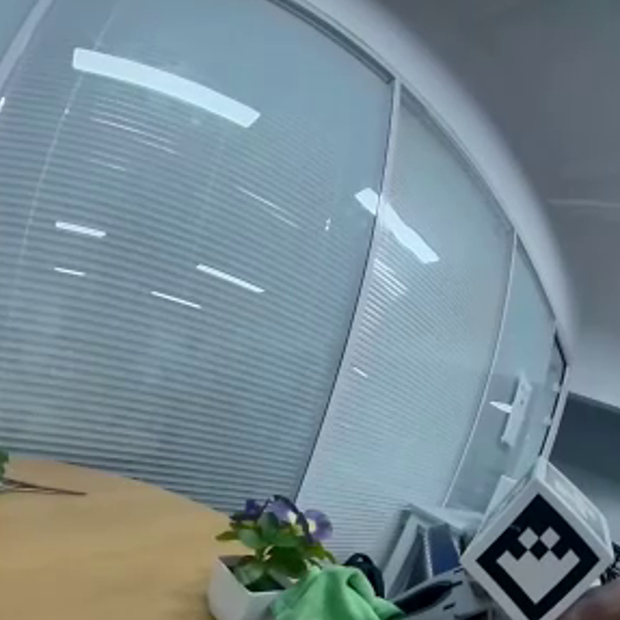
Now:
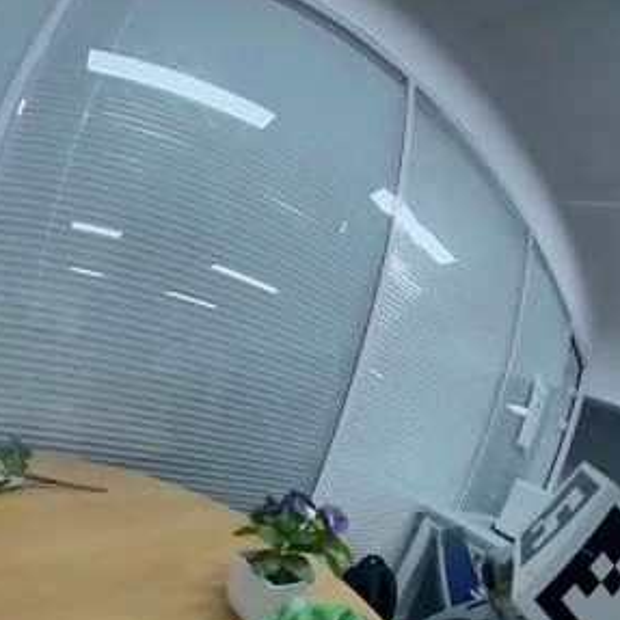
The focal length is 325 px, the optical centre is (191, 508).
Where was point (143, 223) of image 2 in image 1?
[126, 222]
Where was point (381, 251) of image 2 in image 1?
[365, 250]
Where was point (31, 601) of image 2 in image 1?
[6, 612]
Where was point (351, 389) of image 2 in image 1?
[335, 389]
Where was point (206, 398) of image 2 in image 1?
[189, 398]
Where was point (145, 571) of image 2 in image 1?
[125, 578]
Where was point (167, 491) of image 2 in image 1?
[149, 493]
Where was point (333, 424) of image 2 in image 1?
[318, 423]
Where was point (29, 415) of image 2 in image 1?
[7, 418]
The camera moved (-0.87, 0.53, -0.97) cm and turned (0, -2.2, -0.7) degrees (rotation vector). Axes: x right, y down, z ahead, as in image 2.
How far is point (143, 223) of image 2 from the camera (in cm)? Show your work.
Match in image 1: (126, 222)
Lens distortion: too large to triangulate
Depth by eye ≈ 59.7 cm
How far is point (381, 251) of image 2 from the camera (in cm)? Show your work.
Match in image 1: (365, 250)
Lens distortion: too large to triangulate
Depth by eye ≈ 78.4 cm
